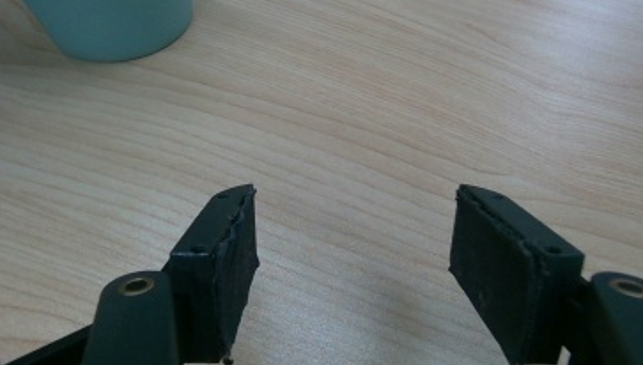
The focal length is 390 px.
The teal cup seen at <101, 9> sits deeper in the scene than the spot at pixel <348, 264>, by 23mm.
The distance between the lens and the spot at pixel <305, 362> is 110mm.
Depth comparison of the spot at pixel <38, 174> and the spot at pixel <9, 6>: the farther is the spot at pixel <9, 6>.
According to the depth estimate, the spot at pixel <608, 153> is 166mm from the camera.
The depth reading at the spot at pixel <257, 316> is 116mm.
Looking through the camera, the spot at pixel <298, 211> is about 137mm away.
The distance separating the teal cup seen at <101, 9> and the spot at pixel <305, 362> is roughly 151mm.
